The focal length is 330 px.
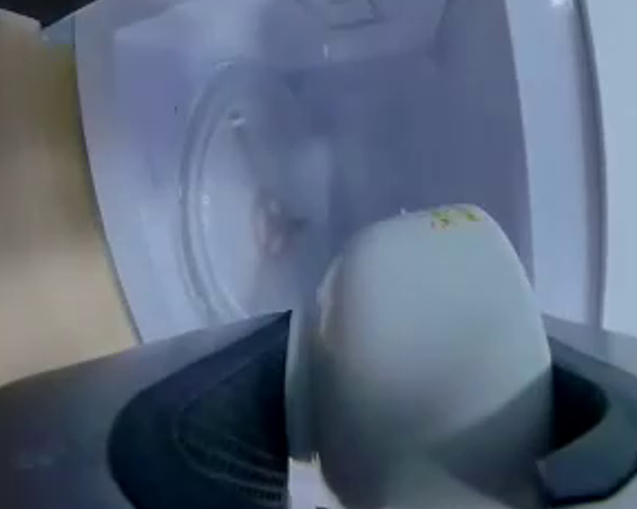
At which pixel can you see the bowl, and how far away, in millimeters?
(423, 337), 84 millimeters

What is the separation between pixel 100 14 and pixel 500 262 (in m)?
0.180

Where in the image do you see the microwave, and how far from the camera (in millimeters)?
[332, 96], 346 millimeters

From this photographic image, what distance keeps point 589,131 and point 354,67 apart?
0.294 meters

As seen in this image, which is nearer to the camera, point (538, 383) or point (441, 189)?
point (538, 383)

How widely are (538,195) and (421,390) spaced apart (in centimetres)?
7.8

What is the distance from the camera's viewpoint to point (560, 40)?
0.252 feet

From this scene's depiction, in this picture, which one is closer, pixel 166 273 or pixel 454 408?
pixel 454 408

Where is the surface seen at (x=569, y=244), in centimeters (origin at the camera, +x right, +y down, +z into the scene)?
(9.2, 0.2, 10.5)

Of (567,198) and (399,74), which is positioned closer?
(567,198)

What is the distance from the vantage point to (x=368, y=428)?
8.6 centimetres

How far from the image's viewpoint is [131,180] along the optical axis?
15.4 centimetres

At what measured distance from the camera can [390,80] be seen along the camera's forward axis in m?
0.323

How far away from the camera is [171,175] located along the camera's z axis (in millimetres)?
168

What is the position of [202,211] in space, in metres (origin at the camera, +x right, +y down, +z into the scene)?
(-0.066, -0.022, 0.190)

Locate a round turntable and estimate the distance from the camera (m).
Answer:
(233,213), 0.219 m

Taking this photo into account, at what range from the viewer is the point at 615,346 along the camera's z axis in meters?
0.067

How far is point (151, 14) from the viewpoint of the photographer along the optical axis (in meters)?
0.111

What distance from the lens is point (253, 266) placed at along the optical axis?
0.241 m
